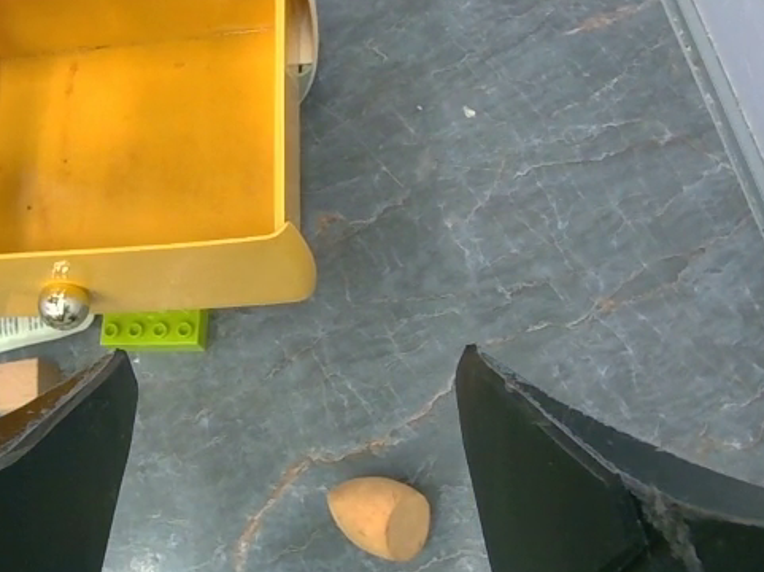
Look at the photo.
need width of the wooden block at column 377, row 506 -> 3.9 cm
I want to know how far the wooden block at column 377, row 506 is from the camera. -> 35.3 cm
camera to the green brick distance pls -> 42.5 cm
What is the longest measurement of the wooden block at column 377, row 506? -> 5.5 cm
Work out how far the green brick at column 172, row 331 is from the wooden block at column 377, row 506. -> 16.3 cm
